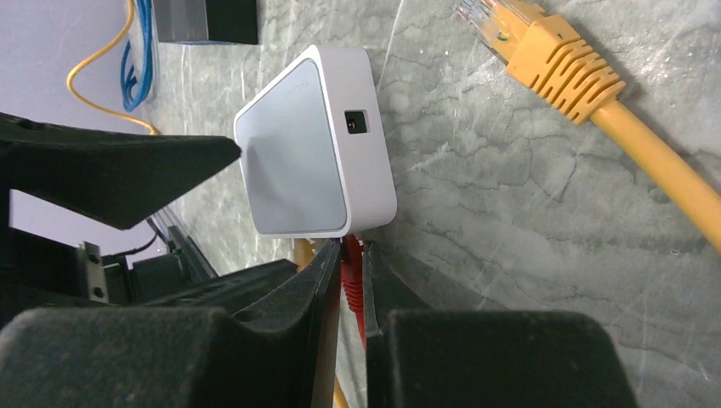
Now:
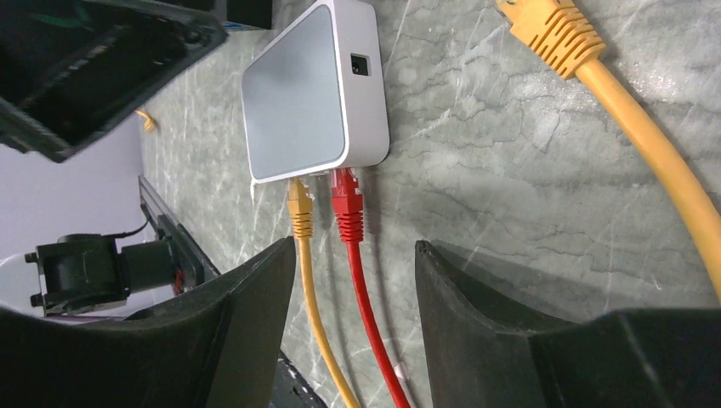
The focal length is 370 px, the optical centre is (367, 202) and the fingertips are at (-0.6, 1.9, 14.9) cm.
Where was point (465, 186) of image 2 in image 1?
[468, 231]
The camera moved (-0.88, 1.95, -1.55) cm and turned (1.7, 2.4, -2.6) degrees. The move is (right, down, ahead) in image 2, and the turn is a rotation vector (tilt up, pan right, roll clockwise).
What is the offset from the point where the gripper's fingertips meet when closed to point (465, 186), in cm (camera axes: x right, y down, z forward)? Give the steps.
Match in image 1: (468, 231)
Lens distortion: small
With the camera's turn undone = (468, 231) rotated by (-1.7, -2.4, 2.6) degrees = (450, 246)
Disparity in y = 246 − 186 = 60 px
Pixels from centre = 246 − 202 = 44 px
Depth = (focal length × move down − pixels from centre × move ahead) / disparity = (370 × 1.95 − 44 × (-1.55)) / 60 = (721.5 − (-68.2)) / 60 = 789.7 / 60 = 13.2 cm
Right of the camera = (x − centre x) × depth / focal length = (465 − 367) × 13.2 / 370 = 3.5 cm
Down from the camera = (y − centre y) × depth / focal length = (186 − 202) × 13.2 / 370 = -0.6 cm
Offset = (right, down, depth) − fingertips = (3.5, -0.6, 13.2) − (-0.6, 1.9, 14.9) = (4.1, -2.5, -1.7) cm
If I closed now, would that point be between the fingertips? no
